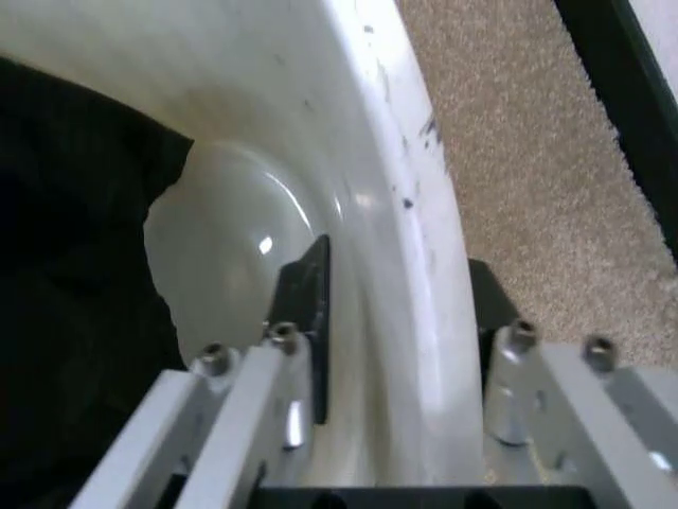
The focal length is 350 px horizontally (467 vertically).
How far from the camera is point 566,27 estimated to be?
322mm

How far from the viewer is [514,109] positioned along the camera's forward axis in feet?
1.073

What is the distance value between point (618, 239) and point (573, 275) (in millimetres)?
50

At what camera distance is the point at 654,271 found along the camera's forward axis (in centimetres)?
32.8

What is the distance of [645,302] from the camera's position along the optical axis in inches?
12.94

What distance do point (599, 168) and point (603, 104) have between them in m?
0.045

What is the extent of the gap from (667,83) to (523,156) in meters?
0.107

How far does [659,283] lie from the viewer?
32.8 cm

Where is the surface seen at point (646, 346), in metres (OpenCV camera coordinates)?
(0.306, 0.065, 0.330)

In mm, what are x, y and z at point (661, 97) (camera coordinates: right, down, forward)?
(272, -99, 281)

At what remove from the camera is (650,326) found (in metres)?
0.329

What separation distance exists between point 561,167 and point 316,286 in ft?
1.060

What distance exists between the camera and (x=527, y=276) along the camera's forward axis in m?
0.330

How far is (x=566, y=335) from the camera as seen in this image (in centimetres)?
32.9

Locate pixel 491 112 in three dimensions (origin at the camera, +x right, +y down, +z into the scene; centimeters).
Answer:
(15.2, -10.4, 32.8)

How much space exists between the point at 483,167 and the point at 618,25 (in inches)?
5.21

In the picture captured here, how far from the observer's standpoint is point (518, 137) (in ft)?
1.075

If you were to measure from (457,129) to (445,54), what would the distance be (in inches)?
2.16
